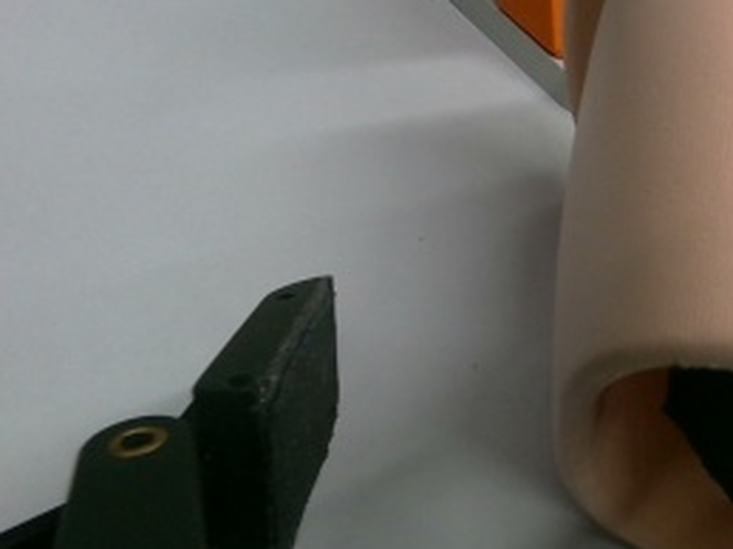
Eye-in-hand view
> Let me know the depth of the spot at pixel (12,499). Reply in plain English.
From the look of it, the spot at pixel (12,499) is 10.8 cm from the camera.
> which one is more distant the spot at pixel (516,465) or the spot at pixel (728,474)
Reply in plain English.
Looking at the spot at pixel (516,465) and the spot at pixel (728,474), the one further back is the spot at pixel (516,465).
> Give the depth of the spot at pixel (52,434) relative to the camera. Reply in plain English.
Along the camera's viewing axis, the spot at pixel (52,434) is 11.6 cm out.
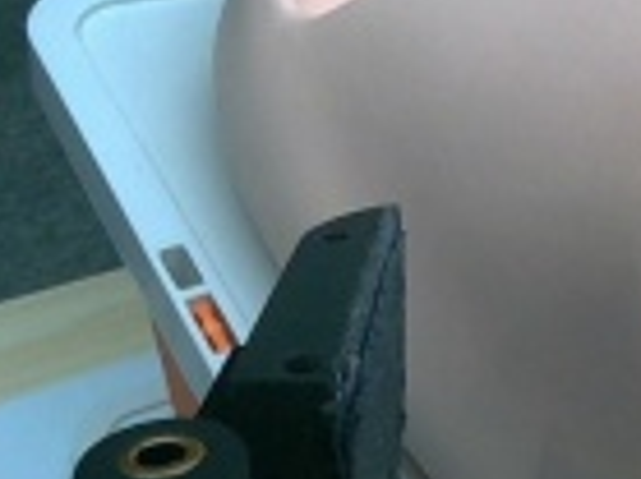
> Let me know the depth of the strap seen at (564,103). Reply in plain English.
From the look of it, the strap seen at (564,103) is 12.3 cm from the camera.
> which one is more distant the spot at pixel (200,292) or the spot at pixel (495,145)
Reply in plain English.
Looking at the spot at pixel (200,292) and the spot at pixel (495,145), the one further back is the spot at pixel (200,292).
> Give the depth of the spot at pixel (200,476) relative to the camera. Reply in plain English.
Along the camera's viewing axis, the spot at pixel (200,476) is 7.0 cm out.
